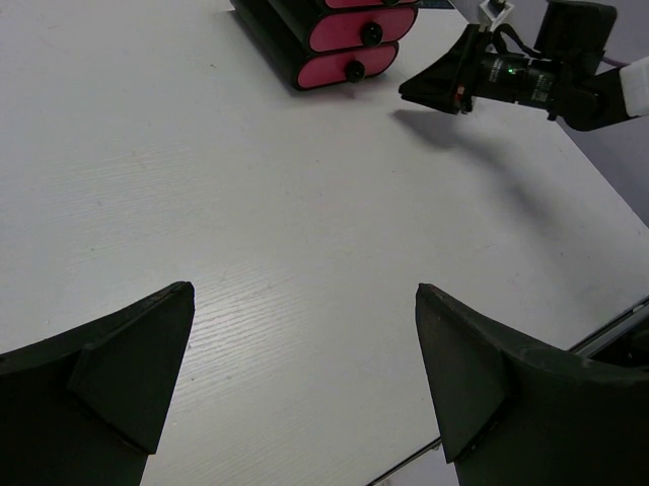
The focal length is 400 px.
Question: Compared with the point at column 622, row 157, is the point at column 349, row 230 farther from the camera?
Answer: no

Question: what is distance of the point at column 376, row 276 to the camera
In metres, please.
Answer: 0.453

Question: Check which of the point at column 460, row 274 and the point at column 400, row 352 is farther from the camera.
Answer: point at column 460, row 274

